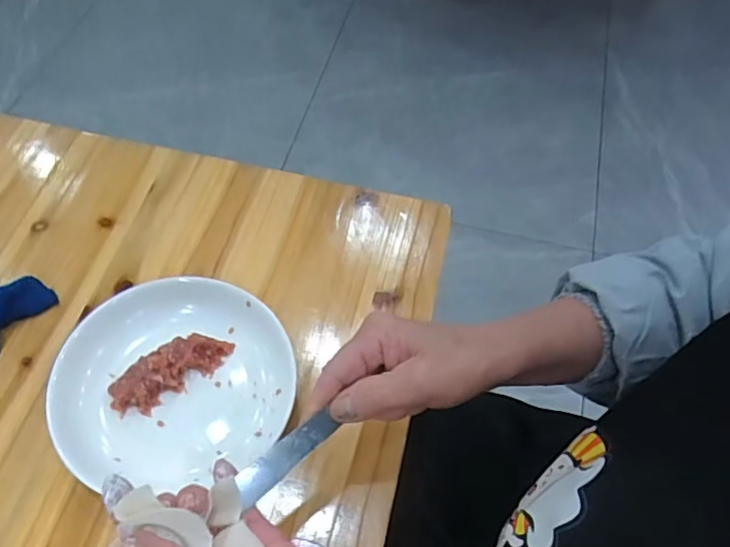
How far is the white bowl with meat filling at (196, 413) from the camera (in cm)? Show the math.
Edge pixels: (46, 386), (296, 386)
Real span ≈ 19.0 cm
Apparent span = 296 - 46 = 250 px
Focal length ≈ 570 px
Distance = focal length * real span / apparent span = 570 * 19.0 / 250 = 43.3 cm
